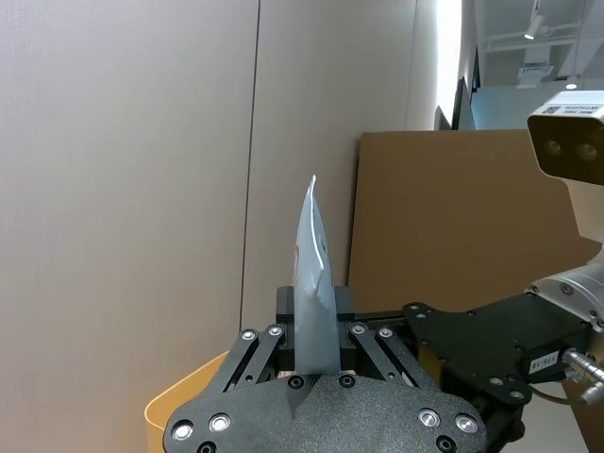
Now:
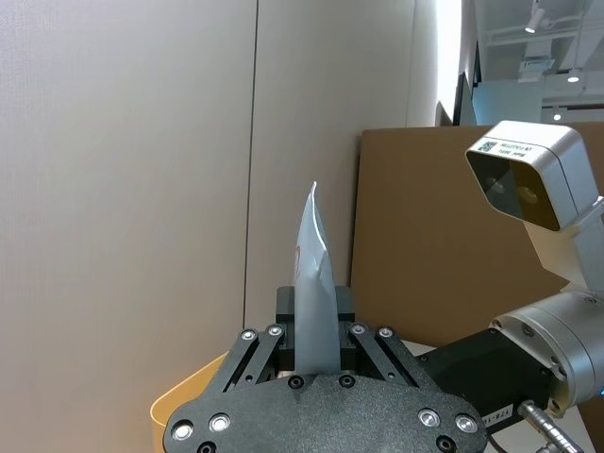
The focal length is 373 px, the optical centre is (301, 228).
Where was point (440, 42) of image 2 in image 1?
[440, 47]
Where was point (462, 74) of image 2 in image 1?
[462, 78]
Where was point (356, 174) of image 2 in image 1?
[355, 176]
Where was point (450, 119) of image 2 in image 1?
[449, 123]
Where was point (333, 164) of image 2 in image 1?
[332, 166]
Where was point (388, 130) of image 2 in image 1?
[387, 133]
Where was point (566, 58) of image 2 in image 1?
[565, 65]
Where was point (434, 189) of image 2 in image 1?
[433, 192]
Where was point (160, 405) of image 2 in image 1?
[156, 405]
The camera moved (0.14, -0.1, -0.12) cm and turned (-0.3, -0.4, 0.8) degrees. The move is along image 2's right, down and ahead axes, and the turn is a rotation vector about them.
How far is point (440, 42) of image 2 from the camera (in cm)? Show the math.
In image 1: (440, 47)
Lens distortion: small
Corrected for the turn = (440, 47) rotated by (0.3, 0.4, -0.8) degrees = (441, 42)
Shift in x = 441 - 440 = 1 px, too small to triangulate
Depth ≈ 186.7 cm
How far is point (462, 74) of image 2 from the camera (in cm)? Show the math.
In image 1: (462, 78)
Lens distortion: small
Corrected for the turn = (462, 78) rotated by (0.3, 0.4, -0.8) degrees = (463, 73)
Shift in x = 463 - 462 = 1 px, too small to triangulate
Depth ≈ 266.9 cm
